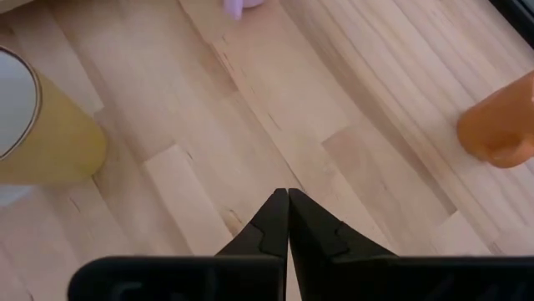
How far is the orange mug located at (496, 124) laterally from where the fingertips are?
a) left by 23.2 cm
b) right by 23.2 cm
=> b
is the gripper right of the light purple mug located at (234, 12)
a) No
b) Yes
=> b
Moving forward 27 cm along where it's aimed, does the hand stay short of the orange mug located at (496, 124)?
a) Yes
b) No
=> b
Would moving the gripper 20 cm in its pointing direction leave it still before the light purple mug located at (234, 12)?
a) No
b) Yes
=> b
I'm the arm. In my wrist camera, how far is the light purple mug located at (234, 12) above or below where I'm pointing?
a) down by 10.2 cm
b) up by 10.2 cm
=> b
